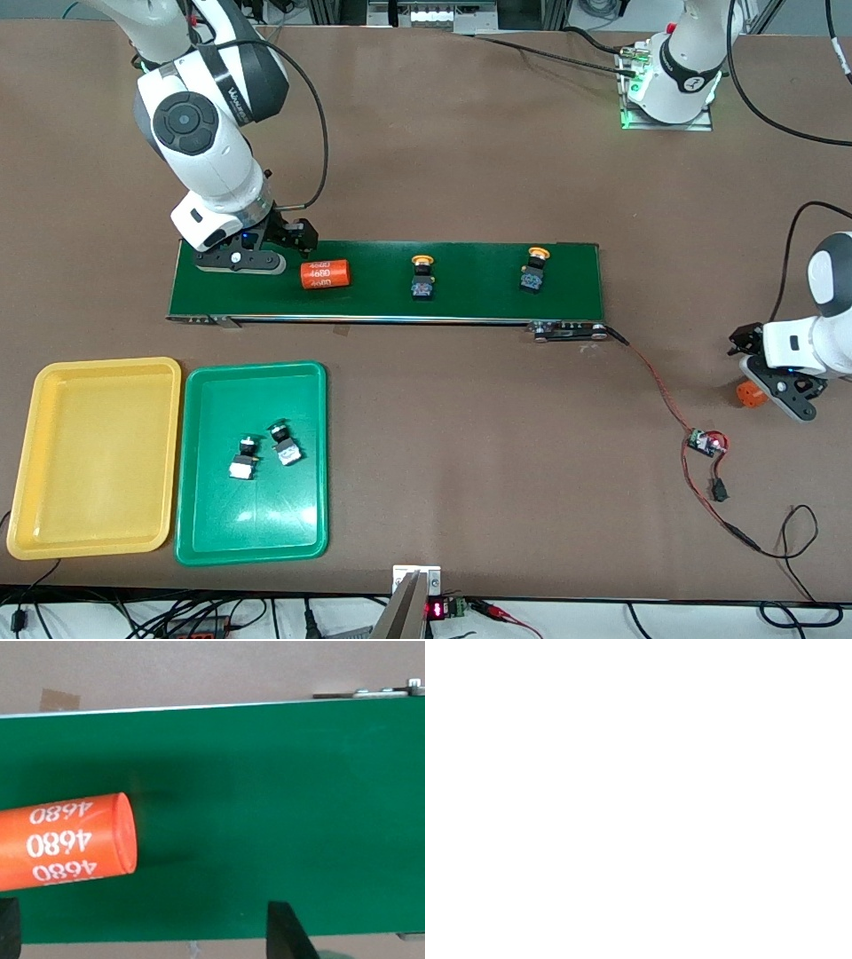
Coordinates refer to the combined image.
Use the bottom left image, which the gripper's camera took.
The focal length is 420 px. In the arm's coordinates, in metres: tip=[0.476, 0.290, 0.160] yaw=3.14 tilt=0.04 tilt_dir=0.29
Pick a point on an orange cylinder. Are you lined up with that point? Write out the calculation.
Orange cylinder: at (58, 843)
Spot straight below the gripper: (161, 836)
Error right in the picture ≈ -0.045 m
Error up in the picture ≈ 0.016 m
Picture right, in the arm's axes = (cos(yaw), sin(yaw)) = (cos(3.14), sin(3.14)) = (-1.000, 0.002)
Picture up, in the arm's axes = (-sin(yaw), cos(yaw)) = (-0.002, -1.000)
Move = error right * picture right + error up * picture up = -0.045 * (-1.000, 0.002) + 0.016 * (-0.002, -1.000) = (0.045, -0.016) m
Target = tip + move = (0.476, 0.290) + (0.045, -0.016) = (0.521, 0.274) m
Length of the move = sqrt(0.045^2 + (-0.016)^2) = 0.048 m
Lined up (within 0.02 m)? 0.048 >= 0.02, so no
